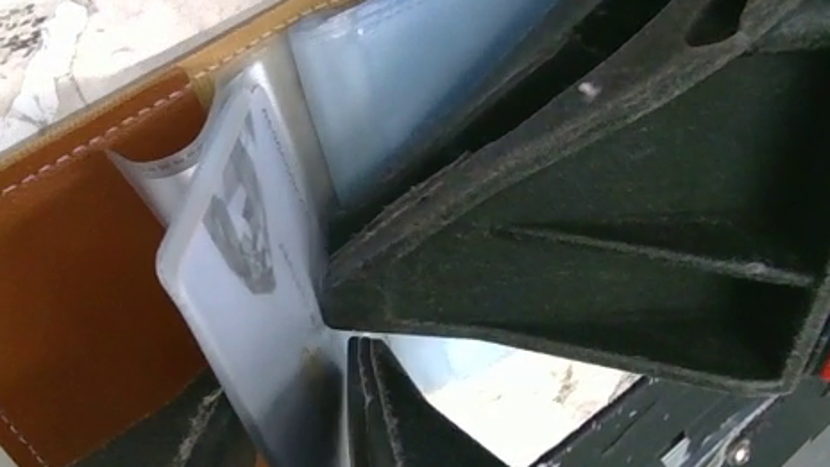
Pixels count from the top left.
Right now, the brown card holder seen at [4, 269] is 5.6 cm from the gripper tips.
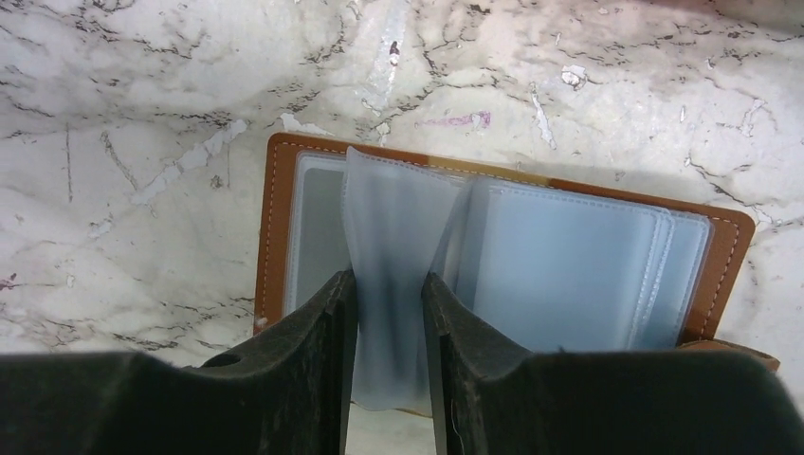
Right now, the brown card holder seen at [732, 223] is 12.1 cm from the gripper tips.
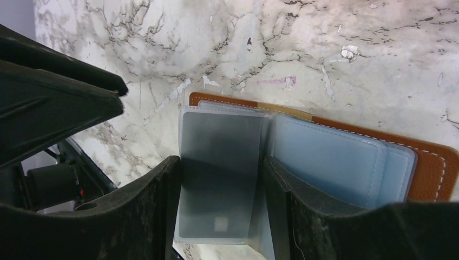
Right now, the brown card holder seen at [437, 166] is 10.6 cm from the gripper tips.
